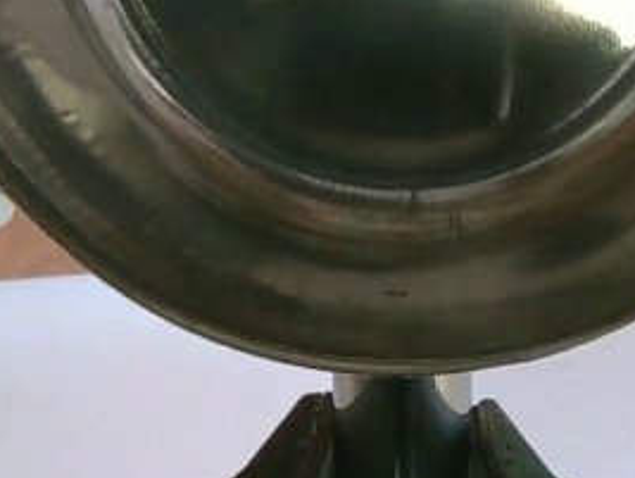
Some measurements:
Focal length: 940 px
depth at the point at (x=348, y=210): 12.1 centimetres
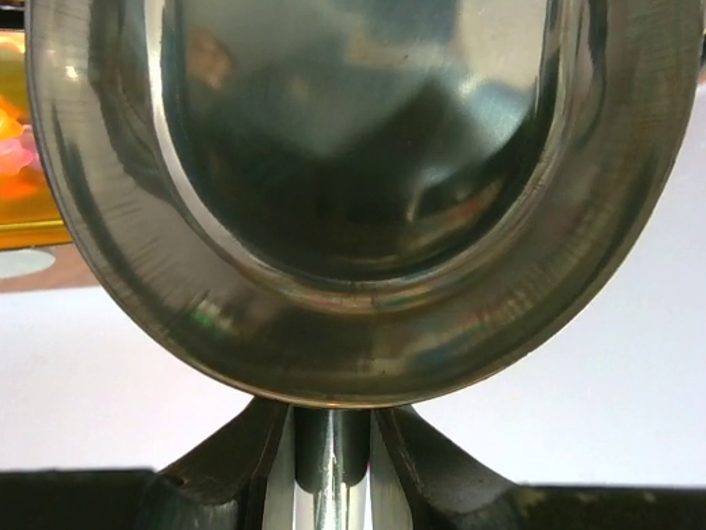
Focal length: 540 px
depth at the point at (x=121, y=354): 65.4 centimetres
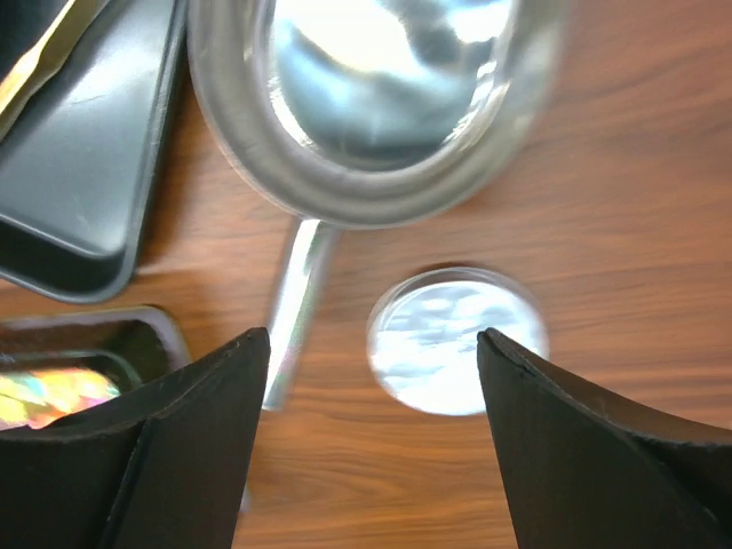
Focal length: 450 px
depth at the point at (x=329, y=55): 17.3 centimetres
